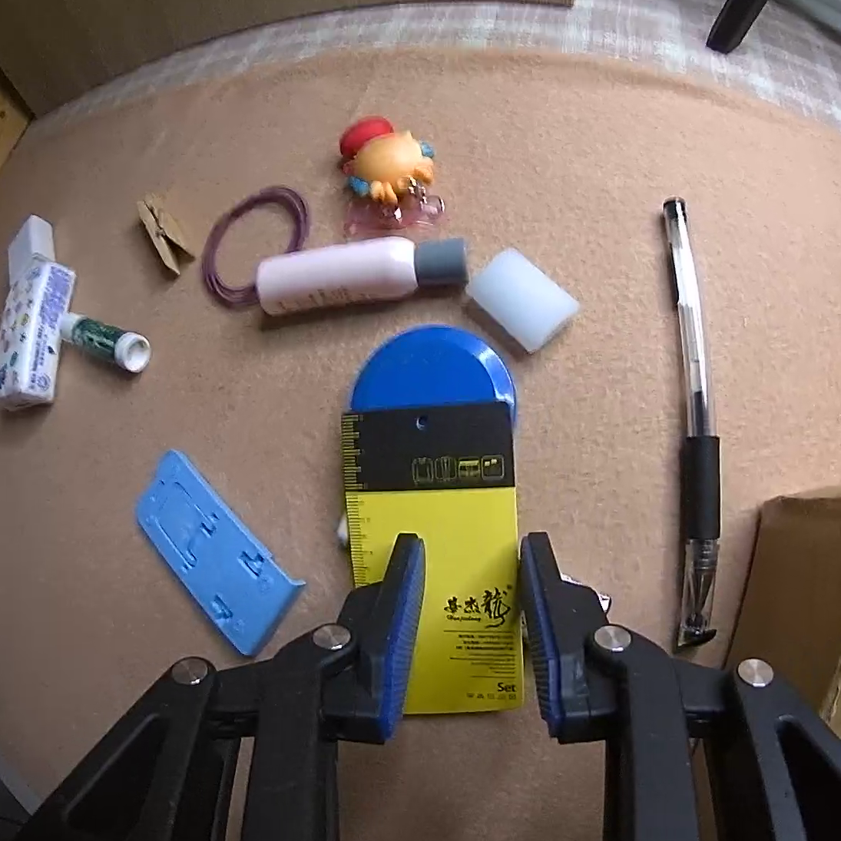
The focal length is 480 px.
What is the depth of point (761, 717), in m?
0.053
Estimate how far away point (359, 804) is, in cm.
13.9
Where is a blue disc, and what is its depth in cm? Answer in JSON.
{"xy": [428, 366], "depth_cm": 14.2}
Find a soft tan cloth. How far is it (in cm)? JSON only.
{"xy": [833, 397], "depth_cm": 14.2}
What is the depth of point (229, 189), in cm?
19.2
